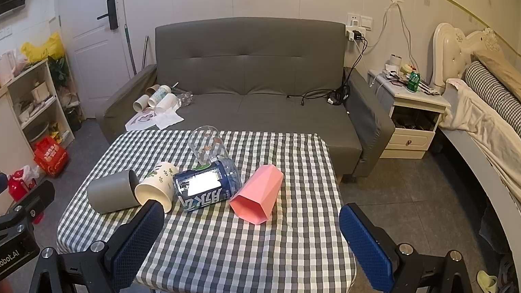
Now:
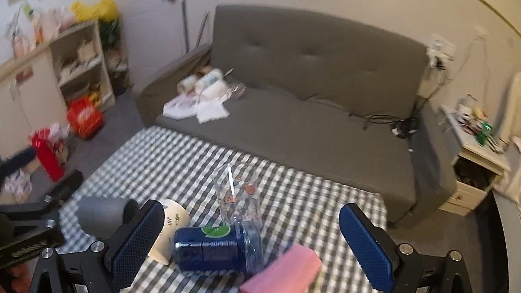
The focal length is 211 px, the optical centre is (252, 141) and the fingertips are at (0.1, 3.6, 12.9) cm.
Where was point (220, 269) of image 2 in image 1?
[212, 191]
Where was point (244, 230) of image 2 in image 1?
[221, 162]
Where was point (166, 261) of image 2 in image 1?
[169, 203]
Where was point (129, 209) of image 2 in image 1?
[132, 176]
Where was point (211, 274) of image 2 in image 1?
[205, 201]
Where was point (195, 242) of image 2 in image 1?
[189, 176]
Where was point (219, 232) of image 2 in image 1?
[205, 166]
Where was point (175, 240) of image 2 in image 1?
[175, 179]
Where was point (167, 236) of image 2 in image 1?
[166, 182]
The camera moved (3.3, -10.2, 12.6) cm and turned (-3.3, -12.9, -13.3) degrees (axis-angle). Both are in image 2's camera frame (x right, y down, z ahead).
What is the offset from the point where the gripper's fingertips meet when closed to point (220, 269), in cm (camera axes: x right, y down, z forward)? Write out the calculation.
Same point in image 1: (212, 191)
Lens distortion: too large to triangulate
Estimated depth: about 21.6 cm
Right of the camera: about -3.8 cm
Down from the camera: about 15.2 cm
Offset = (right, down, depth) - fingertips = (-3.8, 15.2, 21.6) - (0.1, 3.6, 12.9) = (-3.9, 11.6, 8.7) cm
Between the fingers? no
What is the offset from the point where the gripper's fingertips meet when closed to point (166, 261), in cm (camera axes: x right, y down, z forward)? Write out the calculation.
Same point in image 1: (169, 203)
Lens distortion: too large to triangulate
Estimated depth: about 23.2 cm
Right of the camera: about -11.6 cm
Down from the camera: about 16.0 cm
Offset = (right, down, depth) - fingertips = (-11.6, 16.0, 23.2) - (0.1, 3.6, 12.9) = (-11.7, 12.4, 10.3) cm
Between the fingers? no
